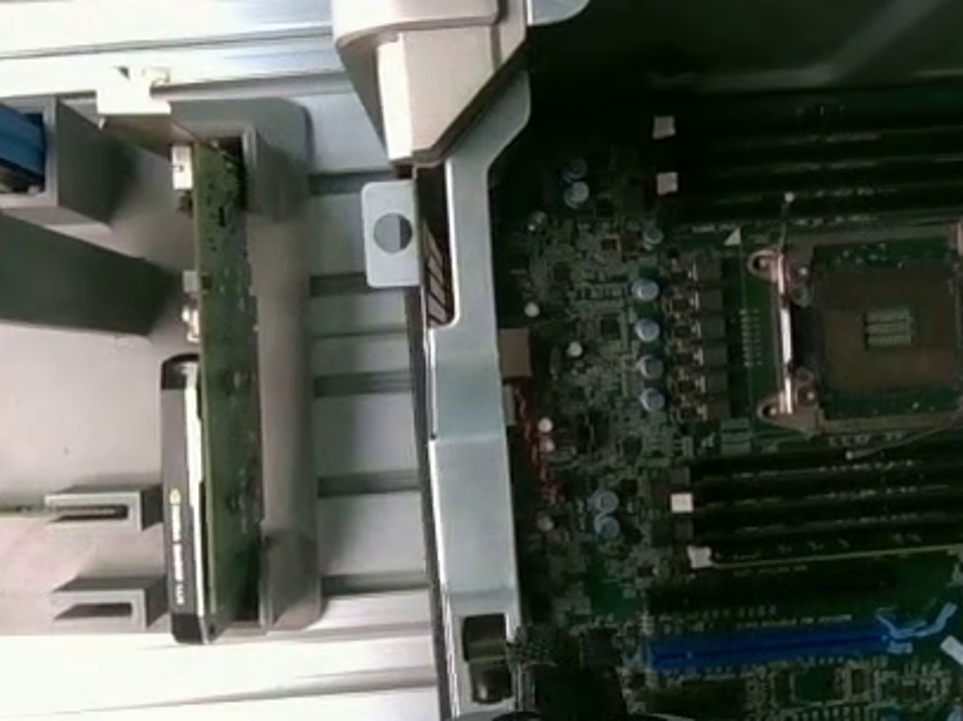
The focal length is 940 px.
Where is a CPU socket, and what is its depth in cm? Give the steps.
Pixel: (881, 317)
Edges: (871, 233), (884, 429)
Span in the image = sqrt((884 - 871)^2 + (429 - 233)^2) = 196 px
Real span ≈ 7.4 cm
Distance from the camera = focal length * real span / span in the image = 940 * 7.4 / 196 = 35.5 cm
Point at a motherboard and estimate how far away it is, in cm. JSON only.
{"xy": [881, 384], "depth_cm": 35.2}
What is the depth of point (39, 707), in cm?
37.2
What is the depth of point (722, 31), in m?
0.28
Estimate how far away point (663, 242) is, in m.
0.35
